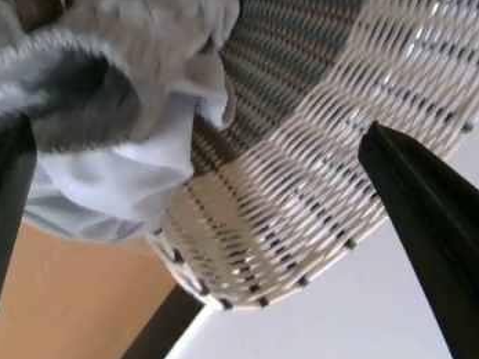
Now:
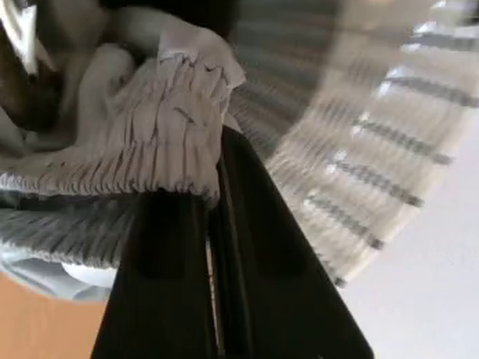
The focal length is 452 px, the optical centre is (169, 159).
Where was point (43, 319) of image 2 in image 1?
[49, 268]
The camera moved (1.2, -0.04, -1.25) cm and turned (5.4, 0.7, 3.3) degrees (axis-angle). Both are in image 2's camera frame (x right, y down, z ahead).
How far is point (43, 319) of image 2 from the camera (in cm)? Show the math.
Match in image 1: (49, 268)
Lens distortion: small
Corrected for the turn = (49, 268) rotated by (-5.4, -0.7, -3.3) degrees = (47, 322)
Disparity in x = 47 − 43 = 4 px, too small to triangulate
Depth by eye ≈ 75.6 cm
